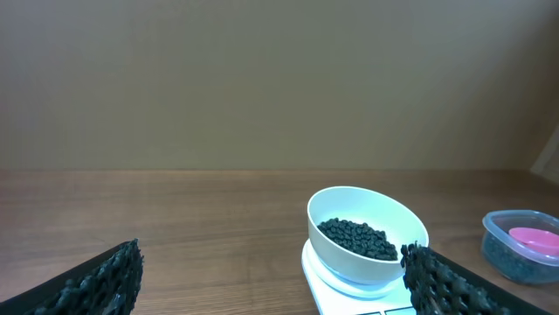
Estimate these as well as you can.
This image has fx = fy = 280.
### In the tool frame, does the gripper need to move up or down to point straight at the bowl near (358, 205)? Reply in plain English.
In the gripper frame, pointing straight at the bowl near (358, 205) requires the gripper to move down.

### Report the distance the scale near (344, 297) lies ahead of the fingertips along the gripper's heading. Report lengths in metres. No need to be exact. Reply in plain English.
The approach-axis offset between the TCP and the scale near (344, 297) is 0.18 m.

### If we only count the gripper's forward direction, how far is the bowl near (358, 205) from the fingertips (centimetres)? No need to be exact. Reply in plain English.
Along the gripper's pointing direction, the bowl near (358, 205) lies ahead of the fingertips by 32 cm.

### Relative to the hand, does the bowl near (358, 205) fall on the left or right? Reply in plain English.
To center on the bowl near (358, 205), the arm must translate right.

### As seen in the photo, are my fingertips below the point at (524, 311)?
No.

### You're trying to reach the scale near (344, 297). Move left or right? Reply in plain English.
Compared with the jaws, the scale near (344, 297) is off to the right.

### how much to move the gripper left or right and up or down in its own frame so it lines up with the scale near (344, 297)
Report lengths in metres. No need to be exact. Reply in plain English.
To center the scale near (344, 297) on the tool axis, the gripper moves 0.08 m to the right and 0.25 m down.

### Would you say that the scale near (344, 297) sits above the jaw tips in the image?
No.

